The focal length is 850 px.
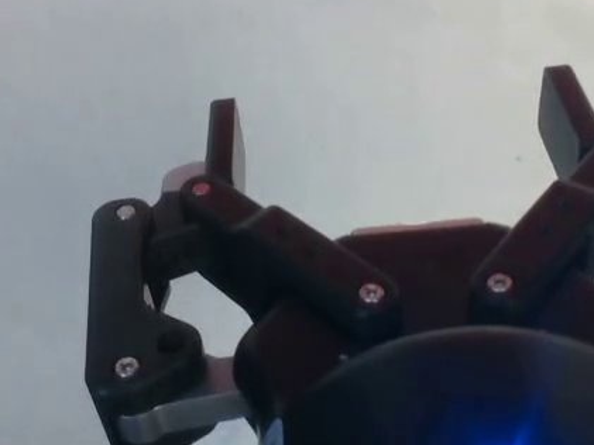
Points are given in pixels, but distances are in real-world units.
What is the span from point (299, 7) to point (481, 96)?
12.4cm

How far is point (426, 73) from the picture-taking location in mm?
503

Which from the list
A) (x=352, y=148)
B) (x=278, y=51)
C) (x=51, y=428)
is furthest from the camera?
(x=51, y=428)

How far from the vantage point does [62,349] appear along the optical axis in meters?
0.660

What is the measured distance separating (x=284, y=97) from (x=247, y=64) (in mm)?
31

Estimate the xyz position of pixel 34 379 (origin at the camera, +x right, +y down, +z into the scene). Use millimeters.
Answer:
(-209, 125, 683)

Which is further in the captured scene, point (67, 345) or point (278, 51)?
point (67, 345)

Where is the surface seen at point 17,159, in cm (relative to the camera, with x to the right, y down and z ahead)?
(-17.6, -4.0, 54.1)

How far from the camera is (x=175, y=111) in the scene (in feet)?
1.702

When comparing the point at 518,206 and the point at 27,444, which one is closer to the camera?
the point at 518,206

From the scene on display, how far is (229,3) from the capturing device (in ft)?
1.550

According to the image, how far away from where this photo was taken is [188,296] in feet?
2.047

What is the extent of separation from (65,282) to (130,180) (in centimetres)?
10.8

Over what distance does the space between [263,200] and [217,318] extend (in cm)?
12.0

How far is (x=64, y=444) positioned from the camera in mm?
743

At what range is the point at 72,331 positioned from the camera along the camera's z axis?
648 mm

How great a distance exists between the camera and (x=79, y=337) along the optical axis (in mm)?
652

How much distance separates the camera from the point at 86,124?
0.524m

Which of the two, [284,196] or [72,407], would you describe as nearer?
[284,196]

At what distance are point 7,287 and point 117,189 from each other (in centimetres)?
12.8

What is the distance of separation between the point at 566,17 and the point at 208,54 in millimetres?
201

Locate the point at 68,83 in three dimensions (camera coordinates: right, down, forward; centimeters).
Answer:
(-13.4, -8.2, 50.5)

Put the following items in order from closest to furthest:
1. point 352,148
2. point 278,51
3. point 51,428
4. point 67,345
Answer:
point 278,51
point 352,148
point 67,345
point 51,428
